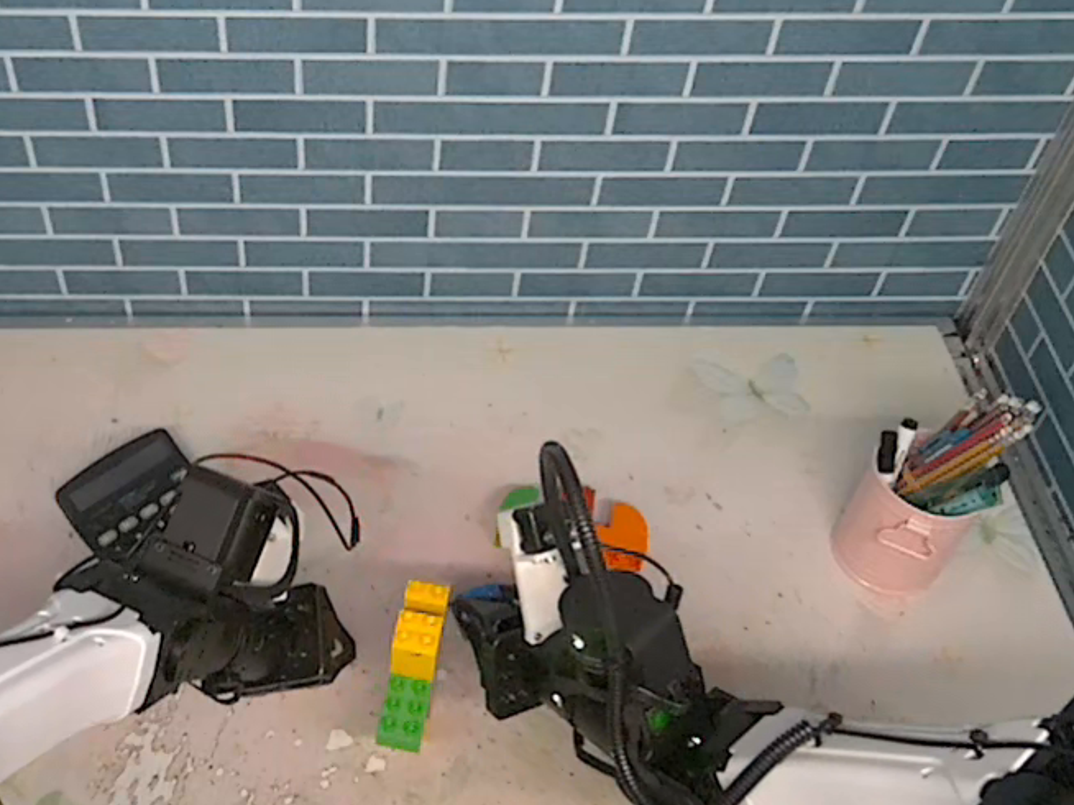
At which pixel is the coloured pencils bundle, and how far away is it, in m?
(953, 467), 0.970 m
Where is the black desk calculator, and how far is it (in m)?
(94, 505), 1.058 m
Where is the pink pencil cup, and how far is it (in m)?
(895, 544), 0.983 m
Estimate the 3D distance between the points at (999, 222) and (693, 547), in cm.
47.0
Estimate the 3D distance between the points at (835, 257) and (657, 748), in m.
0.687
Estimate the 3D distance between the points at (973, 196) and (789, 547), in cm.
40.2
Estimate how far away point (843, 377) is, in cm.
122.2
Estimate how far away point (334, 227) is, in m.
1.180
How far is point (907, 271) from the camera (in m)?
1.225
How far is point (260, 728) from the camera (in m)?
0.955
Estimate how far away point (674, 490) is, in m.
1.110
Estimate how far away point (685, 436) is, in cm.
115.2
